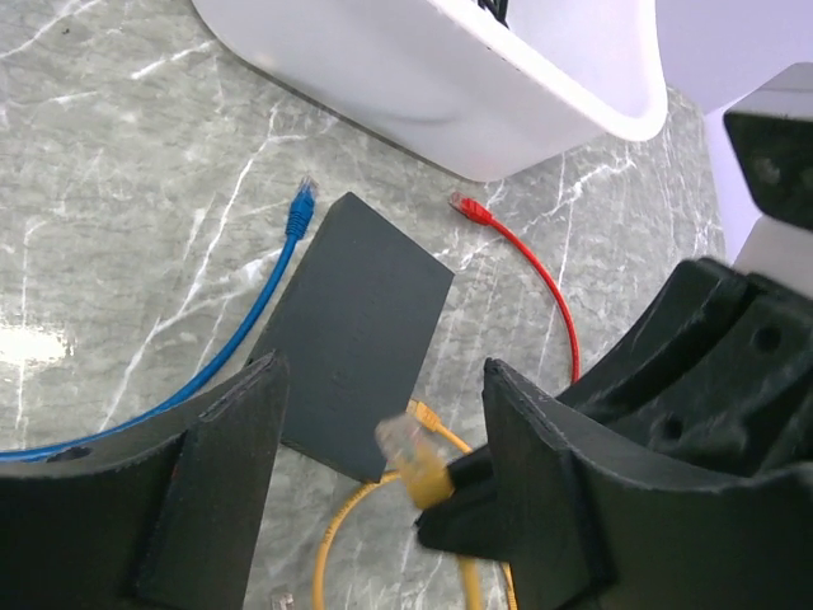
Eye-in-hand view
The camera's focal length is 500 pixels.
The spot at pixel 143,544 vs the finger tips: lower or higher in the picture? lower
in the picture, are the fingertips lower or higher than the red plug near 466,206 lower
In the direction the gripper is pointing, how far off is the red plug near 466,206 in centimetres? 24.8
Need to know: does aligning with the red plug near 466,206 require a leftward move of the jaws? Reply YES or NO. NO
